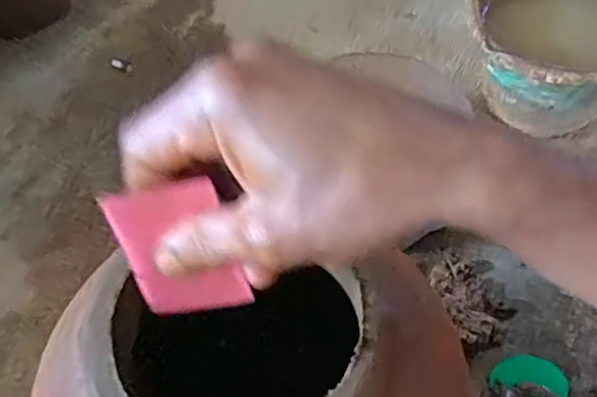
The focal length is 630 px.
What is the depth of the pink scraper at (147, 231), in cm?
27.5
